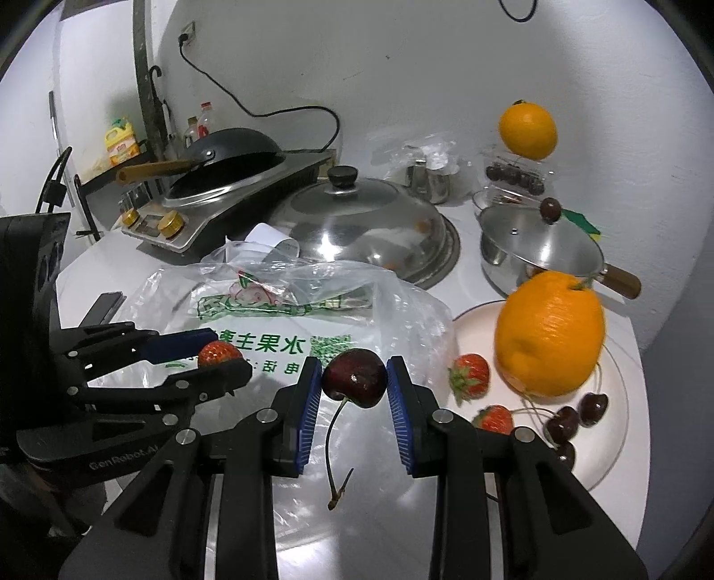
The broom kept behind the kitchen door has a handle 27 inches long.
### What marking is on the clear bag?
green printed Chinese characters

### Relative to the camera, is the printed plastic bag near 285,329 nearer than the stemmed cherry near 354,383? Write 1 for yes and 0 for no.
0

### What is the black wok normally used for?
cooking

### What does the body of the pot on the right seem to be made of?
metal

### From where this photo was taken, how far away is pixel 288,476?
The depth is 0.066 m.

### what is distance of pixel 402,339 to the camera
The depth is 0.181 m.

### Give the depth of pixel 491,219 relative to the camera.
Approximately 0.286 m.

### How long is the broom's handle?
27 inches

